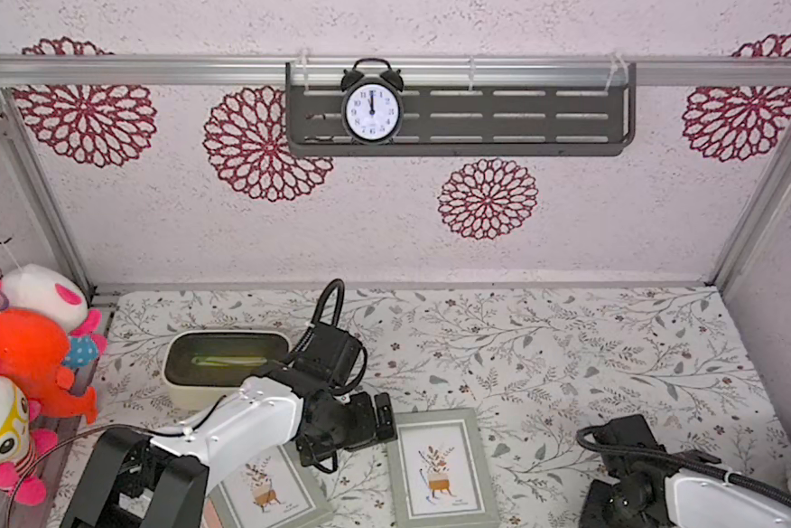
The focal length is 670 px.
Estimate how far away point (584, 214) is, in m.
1.17
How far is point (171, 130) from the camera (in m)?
1.03
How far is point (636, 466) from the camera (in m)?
0.71
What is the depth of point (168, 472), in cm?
50.9
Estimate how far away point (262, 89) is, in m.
0.99
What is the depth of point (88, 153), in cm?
106.5
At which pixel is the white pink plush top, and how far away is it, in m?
(48, 290), 0.961 m
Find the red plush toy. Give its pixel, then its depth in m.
(15, 344), 0.897 m
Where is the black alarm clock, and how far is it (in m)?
(372, 89), 0.906 m
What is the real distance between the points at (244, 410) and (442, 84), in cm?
58.7
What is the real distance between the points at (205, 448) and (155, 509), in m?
0.07
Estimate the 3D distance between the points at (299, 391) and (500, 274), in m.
0.70
